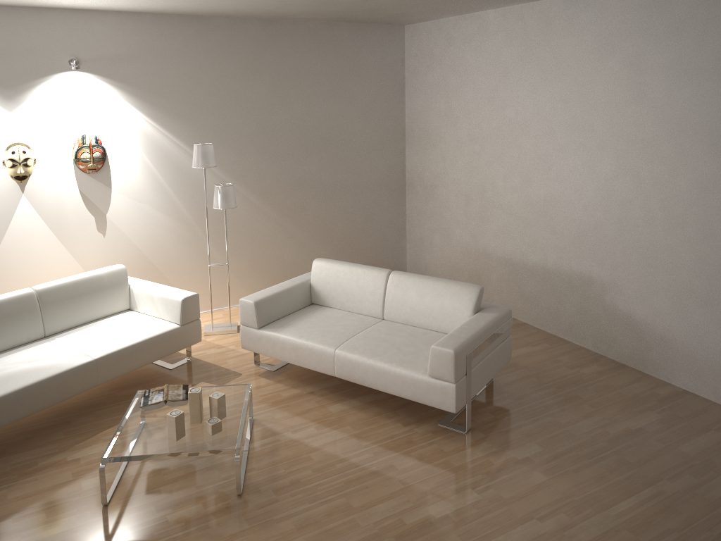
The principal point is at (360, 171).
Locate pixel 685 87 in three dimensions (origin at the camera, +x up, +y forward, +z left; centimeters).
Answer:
(56, 408, -215)

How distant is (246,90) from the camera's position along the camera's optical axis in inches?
234

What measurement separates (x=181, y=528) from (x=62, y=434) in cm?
131

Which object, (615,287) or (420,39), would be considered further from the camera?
(420,39)

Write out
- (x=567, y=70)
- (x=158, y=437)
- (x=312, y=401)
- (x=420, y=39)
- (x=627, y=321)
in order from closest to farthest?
(x=158, y=437) < (x=312, y=401) < (x=627, y=321) < (x=567, y=70) < (x=420, y=39)

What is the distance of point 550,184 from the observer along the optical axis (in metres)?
5.16

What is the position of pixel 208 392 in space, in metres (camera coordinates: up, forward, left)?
(-1.36, 3.80, 0.94)

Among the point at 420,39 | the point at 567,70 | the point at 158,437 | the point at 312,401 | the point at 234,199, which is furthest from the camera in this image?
the point at 420,39

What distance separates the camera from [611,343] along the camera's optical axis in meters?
4.75

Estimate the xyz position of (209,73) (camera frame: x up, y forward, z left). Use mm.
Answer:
(914, 5740, 1406)

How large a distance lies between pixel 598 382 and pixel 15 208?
4.71 meters

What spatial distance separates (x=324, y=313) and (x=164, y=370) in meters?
1.29

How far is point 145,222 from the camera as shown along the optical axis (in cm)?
558

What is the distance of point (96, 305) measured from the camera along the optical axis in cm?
467

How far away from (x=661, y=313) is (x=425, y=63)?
3358mm

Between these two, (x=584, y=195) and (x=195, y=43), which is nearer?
(x=584, y=195)

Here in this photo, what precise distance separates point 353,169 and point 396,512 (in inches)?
156

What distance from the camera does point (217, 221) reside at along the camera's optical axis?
19.4 feet

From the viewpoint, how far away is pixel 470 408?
3.77m

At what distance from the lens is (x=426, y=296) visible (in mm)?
4382

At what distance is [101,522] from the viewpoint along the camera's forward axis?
302cm

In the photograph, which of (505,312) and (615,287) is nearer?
(505,312)

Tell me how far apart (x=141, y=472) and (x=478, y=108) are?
4060mm
